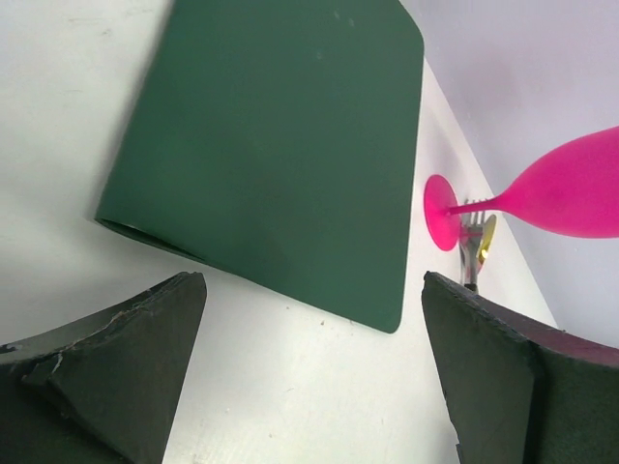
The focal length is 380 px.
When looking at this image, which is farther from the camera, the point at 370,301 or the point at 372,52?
the point at 372,52

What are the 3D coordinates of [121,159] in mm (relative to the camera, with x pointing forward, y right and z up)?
(148, -74, 30)

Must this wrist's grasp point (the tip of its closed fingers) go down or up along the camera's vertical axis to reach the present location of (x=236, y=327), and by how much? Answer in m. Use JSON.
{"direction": "down", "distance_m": 0.027}

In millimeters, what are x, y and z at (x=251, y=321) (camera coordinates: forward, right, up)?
(192, -29, -43)

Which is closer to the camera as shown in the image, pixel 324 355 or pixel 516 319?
pixel 516 319

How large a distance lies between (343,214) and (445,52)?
10.11 inches

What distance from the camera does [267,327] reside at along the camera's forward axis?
19.9 centimetres

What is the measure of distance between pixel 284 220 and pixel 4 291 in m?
0.13

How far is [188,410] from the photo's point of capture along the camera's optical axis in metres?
0.16

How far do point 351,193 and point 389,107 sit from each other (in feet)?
0.32

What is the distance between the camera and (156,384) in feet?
0.35

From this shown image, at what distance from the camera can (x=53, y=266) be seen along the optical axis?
0.438 feet

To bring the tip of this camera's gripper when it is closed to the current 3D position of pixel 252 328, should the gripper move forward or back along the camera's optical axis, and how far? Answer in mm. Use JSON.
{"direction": "forward", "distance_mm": 43}

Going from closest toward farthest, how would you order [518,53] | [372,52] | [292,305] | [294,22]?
[292,305] → [294,22] → [372,52] → [518,53]

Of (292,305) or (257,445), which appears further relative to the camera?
(292,305)

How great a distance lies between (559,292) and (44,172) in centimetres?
68.9

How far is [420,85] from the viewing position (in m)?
0.36

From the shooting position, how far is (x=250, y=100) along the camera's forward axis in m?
0.20

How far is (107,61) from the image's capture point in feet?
0.51

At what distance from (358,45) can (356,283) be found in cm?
17.8

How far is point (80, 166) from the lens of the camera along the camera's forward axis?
0.472 feet

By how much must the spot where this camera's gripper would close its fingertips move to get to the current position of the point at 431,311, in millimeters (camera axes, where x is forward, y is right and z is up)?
(-13, 44, -9)

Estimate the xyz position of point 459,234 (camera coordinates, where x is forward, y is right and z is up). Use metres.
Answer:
(0.388, 0.154, 0.001)

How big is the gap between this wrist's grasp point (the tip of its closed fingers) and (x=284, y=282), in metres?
0.06

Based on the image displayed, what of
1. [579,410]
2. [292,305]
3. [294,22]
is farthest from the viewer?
[294,22]

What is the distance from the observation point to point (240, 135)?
19.3 centimetres

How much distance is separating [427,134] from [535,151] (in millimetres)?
165
